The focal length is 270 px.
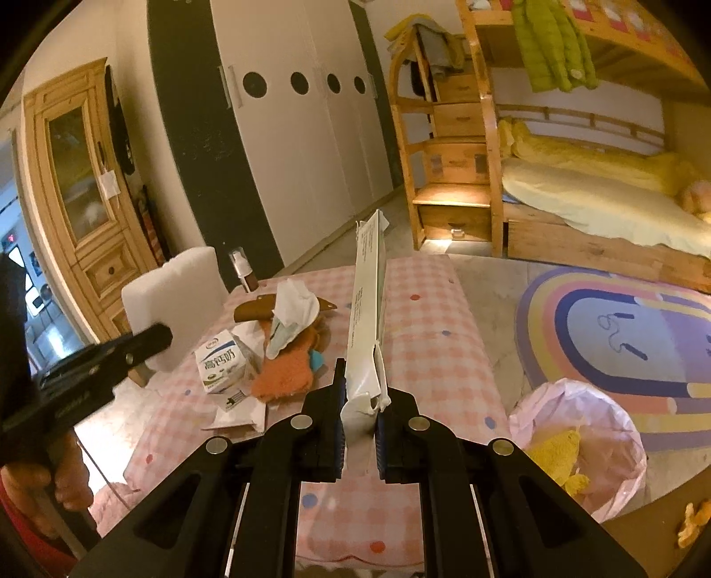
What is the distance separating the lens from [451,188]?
1.395 m

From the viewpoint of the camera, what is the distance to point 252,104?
105.5cm

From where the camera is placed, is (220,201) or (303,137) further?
(303,137)

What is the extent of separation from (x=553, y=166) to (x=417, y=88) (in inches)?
51.24

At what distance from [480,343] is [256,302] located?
315 mm

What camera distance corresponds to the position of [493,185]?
3.453 ft

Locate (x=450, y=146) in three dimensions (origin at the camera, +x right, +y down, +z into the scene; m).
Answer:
(0.525, -0.900, 1.336)

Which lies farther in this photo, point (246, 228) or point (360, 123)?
point (360, 123)

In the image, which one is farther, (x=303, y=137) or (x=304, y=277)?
(x=303, y=137)

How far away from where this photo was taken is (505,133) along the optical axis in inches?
55.92

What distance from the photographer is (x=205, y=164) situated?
37.74 inches

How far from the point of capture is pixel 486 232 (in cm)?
133.4

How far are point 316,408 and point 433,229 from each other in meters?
1.544

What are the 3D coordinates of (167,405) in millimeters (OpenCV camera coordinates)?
(-287, 154, 314)

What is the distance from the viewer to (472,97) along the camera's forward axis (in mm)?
1543

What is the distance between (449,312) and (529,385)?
517 mm

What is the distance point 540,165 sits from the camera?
134.1 cm
